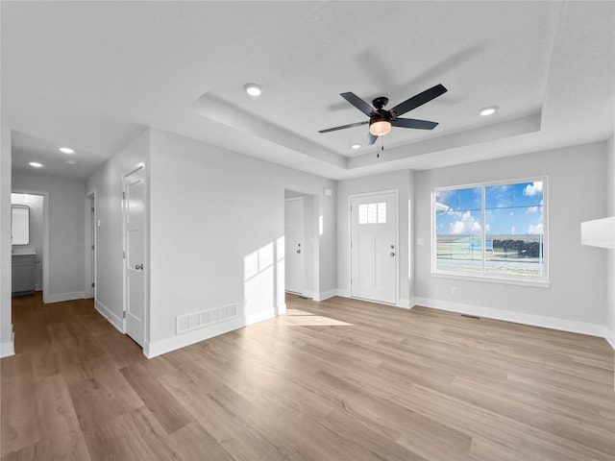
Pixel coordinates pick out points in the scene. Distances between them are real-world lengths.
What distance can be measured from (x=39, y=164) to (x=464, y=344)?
674 centimetres

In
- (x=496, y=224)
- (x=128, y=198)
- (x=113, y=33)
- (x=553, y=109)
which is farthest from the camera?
(x=496, y=224)

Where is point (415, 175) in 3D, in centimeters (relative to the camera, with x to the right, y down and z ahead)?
(195, -100, 491)

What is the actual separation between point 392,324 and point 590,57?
334 centimetres

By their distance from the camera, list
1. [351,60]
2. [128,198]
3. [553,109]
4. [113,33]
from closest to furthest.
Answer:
[113,33] < [351,60] < [553,109] < [128,198]

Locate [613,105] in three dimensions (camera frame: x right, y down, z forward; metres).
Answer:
(2.76, -1.13, 2.45)

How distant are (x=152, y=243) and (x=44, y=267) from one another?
3905 mm

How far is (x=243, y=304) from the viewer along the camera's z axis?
3812mm

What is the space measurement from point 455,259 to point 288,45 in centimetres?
417

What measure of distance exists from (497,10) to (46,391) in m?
4.33

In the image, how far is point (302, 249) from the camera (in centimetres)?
559

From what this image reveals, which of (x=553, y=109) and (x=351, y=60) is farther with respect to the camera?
(x=553, y=109)

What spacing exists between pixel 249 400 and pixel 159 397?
0.73 metres

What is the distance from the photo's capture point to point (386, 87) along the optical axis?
2506 millimetres

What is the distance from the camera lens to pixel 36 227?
619cm

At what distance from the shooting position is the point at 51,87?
2.20 meters

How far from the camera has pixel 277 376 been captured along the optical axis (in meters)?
2.51

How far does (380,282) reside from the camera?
16.6 feet

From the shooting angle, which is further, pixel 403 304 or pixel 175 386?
pixel 403 304

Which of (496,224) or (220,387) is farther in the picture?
(496,224)

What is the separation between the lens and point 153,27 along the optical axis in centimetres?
160

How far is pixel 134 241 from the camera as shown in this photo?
3305mm

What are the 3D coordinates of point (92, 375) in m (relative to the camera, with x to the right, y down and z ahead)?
(-2.00, 1.34, 2.53)
